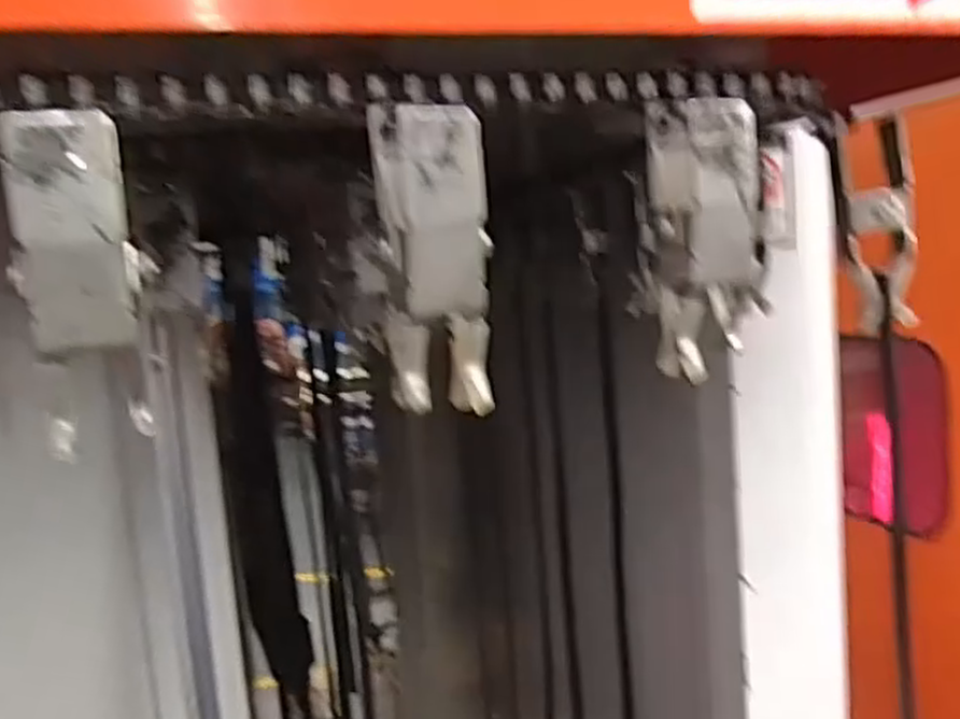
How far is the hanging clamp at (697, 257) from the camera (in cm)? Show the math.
Edge pixels: (699, 96), (704, 381)
Actual size ≈ 10.2 cm
Apparent size = √((704 − 699)² + (381 − 96)²) = 285 px
Focal length ≈ 860 px
Depth = focal length × actual size ÷ apparent size = 860 × 10.2 ÷ 285 = 30.8 cm
